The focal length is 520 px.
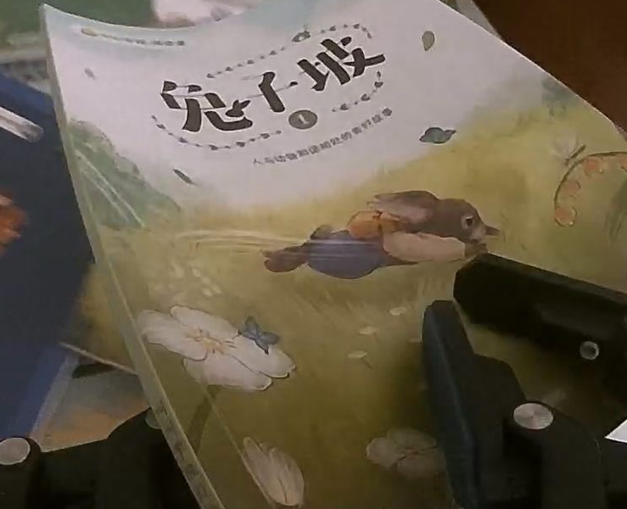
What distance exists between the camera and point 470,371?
0.093m

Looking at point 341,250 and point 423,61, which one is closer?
point 341,250

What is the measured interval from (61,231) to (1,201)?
40 mm

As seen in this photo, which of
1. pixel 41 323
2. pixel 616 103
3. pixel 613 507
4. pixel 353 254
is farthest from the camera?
pixel 616 103

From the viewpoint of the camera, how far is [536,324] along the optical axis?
11.2 centimetres

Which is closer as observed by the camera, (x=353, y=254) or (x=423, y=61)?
(x=353, y=254)

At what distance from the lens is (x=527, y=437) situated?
0.074m

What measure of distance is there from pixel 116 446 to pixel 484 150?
135mm

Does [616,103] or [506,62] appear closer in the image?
[506,62]

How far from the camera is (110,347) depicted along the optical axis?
22.1 centimetres

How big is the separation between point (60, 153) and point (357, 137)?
18.1 cm

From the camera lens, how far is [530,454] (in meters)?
0.073

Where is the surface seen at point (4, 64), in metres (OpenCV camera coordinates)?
(-0.199, -0.112, 0.274)

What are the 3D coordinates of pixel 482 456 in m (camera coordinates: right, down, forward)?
(0.026, 0.033, 0.075)

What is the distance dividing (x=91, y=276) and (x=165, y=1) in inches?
8.70

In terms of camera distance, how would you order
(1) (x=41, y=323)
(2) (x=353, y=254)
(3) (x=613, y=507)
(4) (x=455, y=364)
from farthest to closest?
(1) (x=41, y=323) > (2) (x=353, y=254) > (4) (x=455, y=364) > (3) (x=613, y=507)

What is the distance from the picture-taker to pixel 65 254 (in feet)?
0.774

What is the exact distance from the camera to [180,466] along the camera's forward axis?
0.077 meters

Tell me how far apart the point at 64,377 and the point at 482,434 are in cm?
19.6

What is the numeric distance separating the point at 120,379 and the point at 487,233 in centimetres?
17.6

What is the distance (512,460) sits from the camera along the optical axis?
2.92 inches

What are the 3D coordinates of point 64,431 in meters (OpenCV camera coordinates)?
(-0.113, 0.083, 0.209)

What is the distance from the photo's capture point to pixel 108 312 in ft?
0.741
